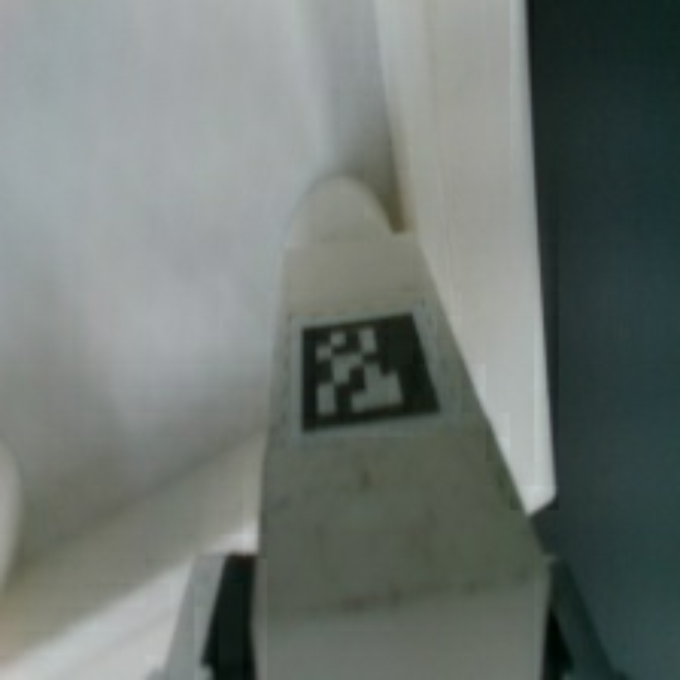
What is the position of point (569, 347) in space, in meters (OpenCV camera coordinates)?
(0.073, 0.002, 0.158)

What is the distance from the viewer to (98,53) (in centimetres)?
11.8

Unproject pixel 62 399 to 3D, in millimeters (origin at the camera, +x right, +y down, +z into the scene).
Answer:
(-81, 10, 138)

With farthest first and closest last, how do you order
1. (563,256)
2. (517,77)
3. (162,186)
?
(563,256) → (162,186) → (517,77)

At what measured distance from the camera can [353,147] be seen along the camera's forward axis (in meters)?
0.131

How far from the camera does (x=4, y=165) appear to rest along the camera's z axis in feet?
0.398

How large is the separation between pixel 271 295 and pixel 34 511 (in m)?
0.081

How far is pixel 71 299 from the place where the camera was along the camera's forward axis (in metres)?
0.132

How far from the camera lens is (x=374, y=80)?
128 millimetres

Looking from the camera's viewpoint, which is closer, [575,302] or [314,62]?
[314,62]

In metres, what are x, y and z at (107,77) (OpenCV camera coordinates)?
(-0.059, -0.036, 0.120)

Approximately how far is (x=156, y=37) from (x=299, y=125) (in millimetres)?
37

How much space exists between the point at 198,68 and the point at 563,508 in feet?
0.482

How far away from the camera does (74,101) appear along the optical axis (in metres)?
0.120

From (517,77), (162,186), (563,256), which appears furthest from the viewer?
(563,256)

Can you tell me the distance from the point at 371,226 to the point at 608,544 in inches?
4.98

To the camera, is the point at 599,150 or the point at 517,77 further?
the point at 599,150

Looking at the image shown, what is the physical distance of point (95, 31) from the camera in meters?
0.117

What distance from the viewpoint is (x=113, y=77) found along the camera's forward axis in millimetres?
120

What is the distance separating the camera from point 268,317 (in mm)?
140

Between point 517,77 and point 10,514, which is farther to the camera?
point 10,514

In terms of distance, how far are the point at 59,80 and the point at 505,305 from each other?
0.114m

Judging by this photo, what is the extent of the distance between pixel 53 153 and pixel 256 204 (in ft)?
0.167
